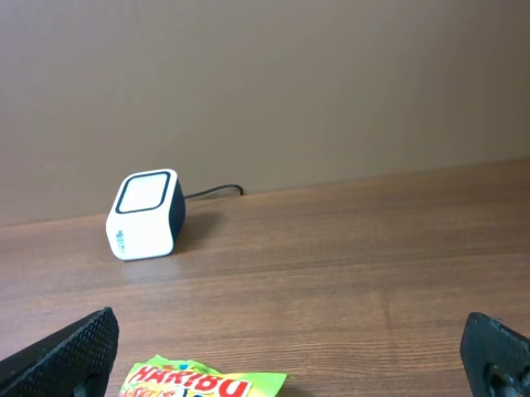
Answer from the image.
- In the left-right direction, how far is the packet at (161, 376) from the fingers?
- left: 9.8 cm
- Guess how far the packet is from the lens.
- 27.1 cm
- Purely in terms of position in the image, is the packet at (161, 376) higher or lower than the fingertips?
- lower
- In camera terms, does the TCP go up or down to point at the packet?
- down
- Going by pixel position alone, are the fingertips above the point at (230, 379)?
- yes
